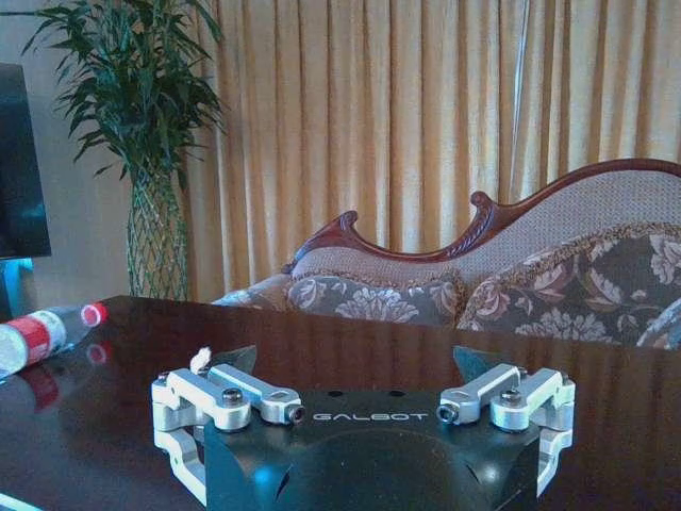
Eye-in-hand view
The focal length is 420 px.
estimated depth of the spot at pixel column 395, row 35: 217.5 centimetres
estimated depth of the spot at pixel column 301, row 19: 233.7 centimetres
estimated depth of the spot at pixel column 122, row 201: 286.5 centimetres
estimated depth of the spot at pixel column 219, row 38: 252.5 centimetres
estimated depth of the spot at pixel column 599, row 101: 193.1 centimetres
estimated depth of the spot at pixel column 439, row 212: 226.5 centimetres
